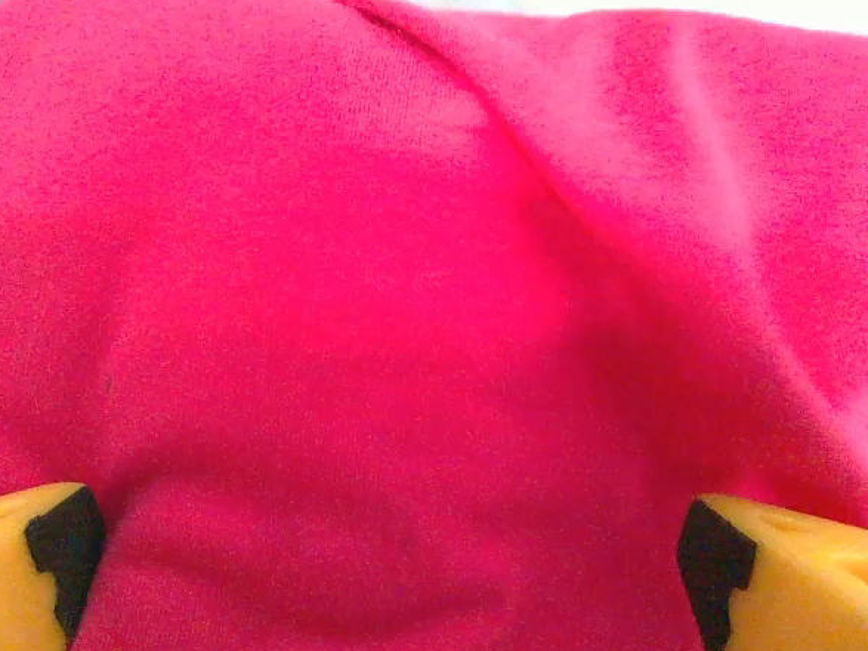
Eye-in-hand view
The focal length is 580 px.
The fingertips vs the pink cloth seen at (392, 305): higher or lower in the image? lower
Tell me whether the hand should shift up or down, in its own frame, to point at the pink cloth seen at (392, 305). up
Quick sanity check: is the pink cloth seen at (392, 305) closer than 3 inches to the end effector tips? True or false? true
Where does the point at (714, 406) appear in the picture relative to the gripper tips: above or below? above
